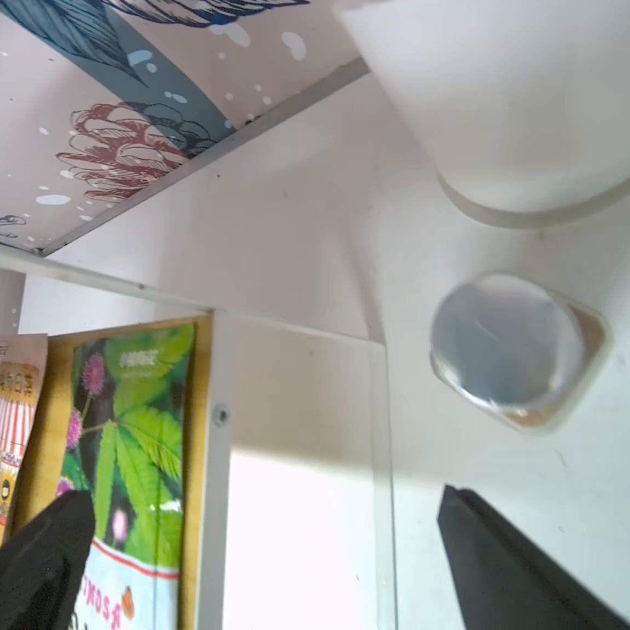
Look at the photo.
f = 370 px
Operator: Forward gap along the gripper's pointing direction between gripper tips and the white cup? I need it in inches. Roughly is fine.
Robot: About 2 inches.
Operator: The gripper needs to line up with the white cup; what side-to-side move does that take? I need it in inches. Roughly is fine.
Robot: Right by 3 inches.
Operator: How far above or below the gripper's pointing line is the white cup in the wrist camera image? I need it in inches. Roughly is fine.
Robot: Up by 4 inches.
